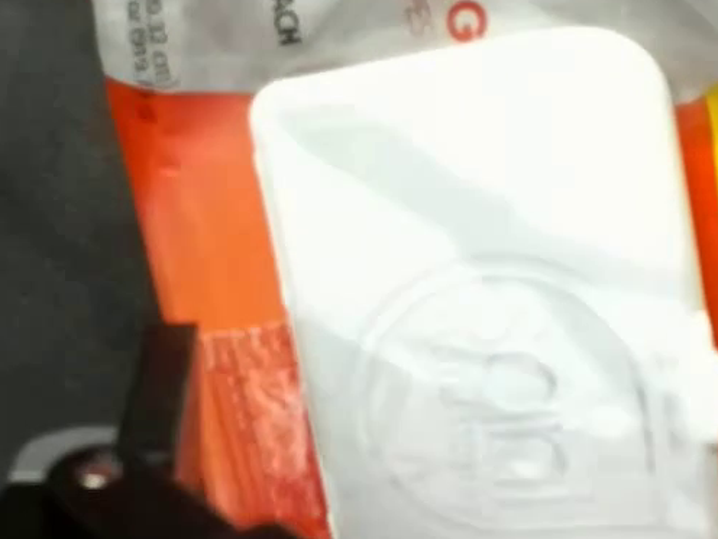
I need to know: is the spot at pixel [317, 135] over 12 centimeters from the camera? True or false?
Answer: True
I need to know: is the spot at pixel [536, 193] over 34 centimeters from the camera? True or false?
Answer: False
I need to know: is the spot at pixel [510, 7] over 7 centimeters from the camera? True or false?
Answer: True
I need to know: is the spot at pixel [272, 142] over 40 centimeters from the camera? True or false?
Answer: False
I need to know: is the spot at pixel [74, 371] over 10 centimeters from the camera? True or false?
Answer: True
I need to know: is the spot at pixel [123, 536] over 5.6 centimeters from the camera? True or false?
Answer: True
